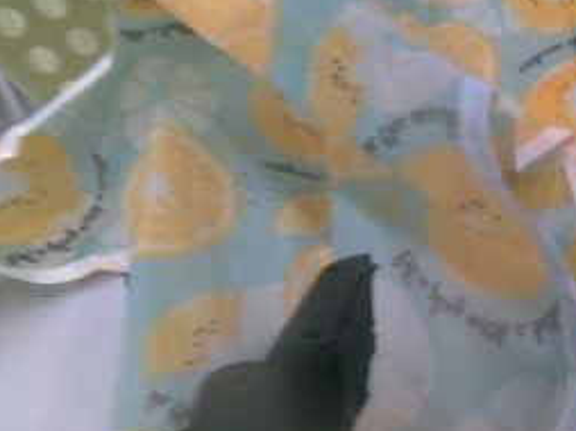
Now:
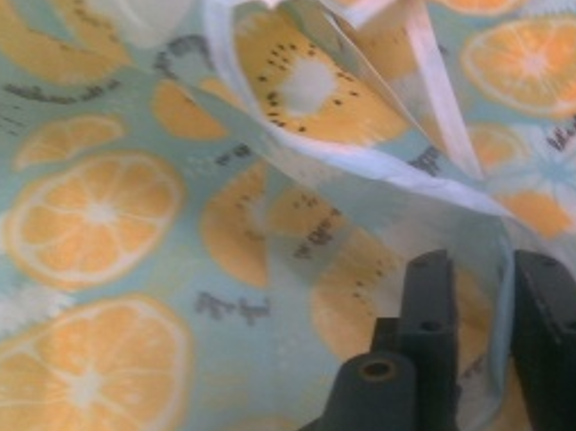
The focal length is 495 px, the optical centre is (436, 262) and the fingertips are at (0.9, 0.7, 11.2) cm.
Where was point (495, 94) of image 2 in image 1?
out of view
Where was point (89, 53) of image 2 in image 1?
[329, 136]
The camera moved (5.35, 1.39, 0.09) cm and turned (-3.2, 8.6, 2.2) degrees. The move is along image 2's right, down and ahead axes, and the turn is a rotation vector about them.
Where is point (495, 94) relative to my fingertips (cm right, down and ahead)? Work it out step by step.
Same point in image 1: out of view, so can't triangulate
Depth by eye ≈ 16.3 cm
Right of the camera = (x - centre x) × depth / focal length = (495 - 436) × 16.3 / 495 = 1.9 cm
Down from the camera = (y - centre y) × depth / focal length = (94 - 262) × 16.3 / 495 = -5.5 cm
From the fingertips = (right, down, depth) - fingertips = (1.9, -5.5, 16.3) - (0.9, 0.7, 11.2) = (1.0, -6.2, 5.1) cm
If I closed now, would that point be between the fingertips? no
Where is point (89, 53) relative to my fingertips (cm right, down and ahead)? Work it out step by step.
Same point in image 1: (329, 136)
Lens distortion: small
Without the rotation = (329, 136) rotated by (3.2, -8.6, -2.2) degrees = (240, 105)
Parallax in x = 240 - 89 = 151 px
Pixels from centre = 240 - 436 = -196 px
Depth = (focal length × move right - pixels from centre × move ahead) / parallax = (495 × 5.35 - (-196) × 0.09) / 151 = (2648.25 - (-17.64)) / 151 = 2665.89 / 151 = 17.7 cm
Right of the camera ≈ -12.6 cm
Down from the camera ≈ -7.6 cm
From the fingertips = (right, down, depth) - fingertips = (-12.6, -7.6, 17.7) - (0.9, 0.7, 11.2) = (-13.5, -8.3, 6.5) cm
If I closed now, would that point be between the fingertips? no
